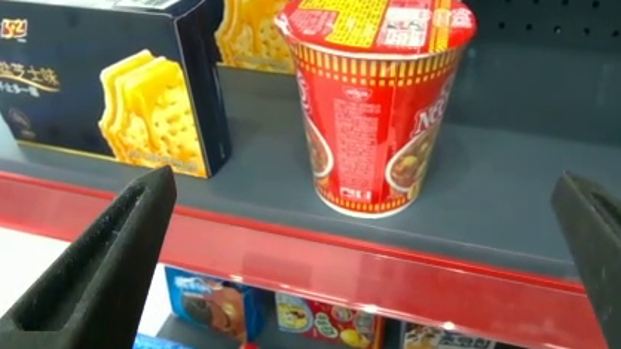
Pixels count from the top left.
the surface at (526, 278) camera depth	232 millimetres
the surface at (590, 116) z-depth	341 millimetres
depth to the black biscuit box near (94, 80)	280 millimetres
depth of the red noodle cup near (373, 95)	212 millimetres
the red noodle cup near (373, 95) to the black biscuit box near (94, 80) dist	165 millimetres
